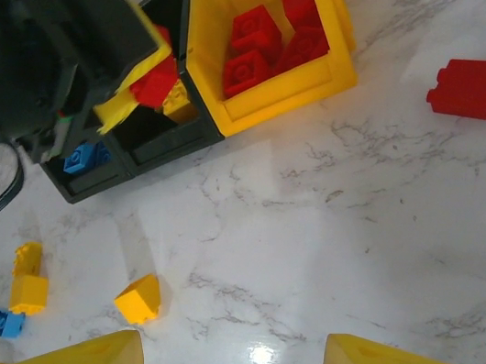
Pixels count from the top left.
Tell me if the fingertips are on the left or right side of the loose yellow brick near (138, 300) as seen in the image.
right
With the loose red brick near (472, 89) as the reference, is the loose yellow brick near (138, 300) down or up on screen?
down
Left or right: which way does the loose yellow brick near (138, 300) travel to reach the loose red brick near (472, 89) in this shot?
right
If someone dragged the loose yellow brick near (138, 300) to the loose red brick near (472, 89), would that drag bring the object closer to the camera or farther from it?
closer
